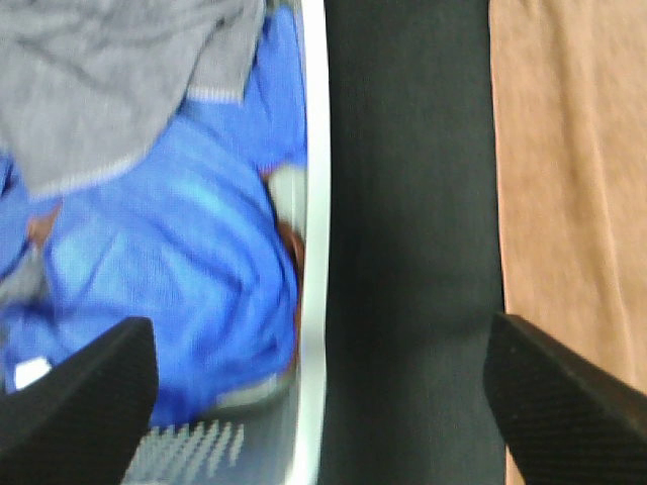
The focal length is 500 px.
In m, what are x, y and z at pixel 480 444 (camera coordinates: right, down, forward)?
(0.121, 0.170, 0.383)

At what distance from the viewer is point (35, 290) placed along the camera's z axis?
1.123 feet

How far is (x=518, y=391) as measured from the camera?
10.5cm

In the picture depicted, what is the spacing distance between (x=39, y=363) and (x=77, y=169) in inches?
4.97

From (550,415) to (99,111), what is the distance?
33.5 cm

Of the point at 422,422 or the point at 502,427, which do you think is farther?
the point at 422,422

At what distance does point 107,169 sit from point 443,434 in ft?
1.03

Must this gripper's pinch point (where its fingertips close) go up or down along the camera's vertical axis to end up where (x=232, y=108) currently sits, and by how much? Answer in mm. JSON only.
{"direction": "up", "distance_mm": 112}

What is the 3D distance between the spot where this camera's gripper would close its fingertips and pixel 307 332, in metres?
0.09

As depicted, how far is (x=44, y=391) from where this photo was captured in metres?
0.08

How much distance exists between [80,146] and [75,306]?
0.11 meters

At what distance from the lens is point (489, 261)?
1.309ft

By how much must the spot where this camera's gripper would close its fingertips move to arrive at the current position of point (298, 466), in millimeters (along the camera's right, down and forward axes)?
(-9, 66, 79)

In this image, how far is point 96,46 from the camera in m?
0.35

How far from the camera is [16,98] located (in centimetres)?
33.5

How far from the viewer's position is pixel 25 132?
33.5cm

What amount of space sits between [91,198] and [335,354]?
0.690ft

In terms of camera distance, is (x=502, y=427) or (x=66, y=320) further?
(x=66, y=320)

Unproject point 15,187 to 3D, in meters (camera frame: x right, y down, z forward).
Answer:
(-0.212, -0.023, 0.350)

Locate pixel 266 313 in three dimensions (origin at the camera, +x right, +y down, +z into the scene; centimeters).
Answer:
(-3.8, 6.4, 34.1)

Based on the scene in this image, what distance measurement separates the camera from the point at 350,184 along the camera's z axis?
40.3 cm

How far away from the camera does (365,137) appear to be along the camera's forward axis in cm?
40.8

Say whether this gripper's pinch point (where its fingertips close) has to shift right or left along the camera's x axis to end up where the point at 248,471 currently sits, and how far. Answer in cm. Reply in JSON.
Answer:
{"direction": "left", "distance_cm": 4.0}

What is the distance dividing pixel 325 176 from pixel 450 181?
196mm
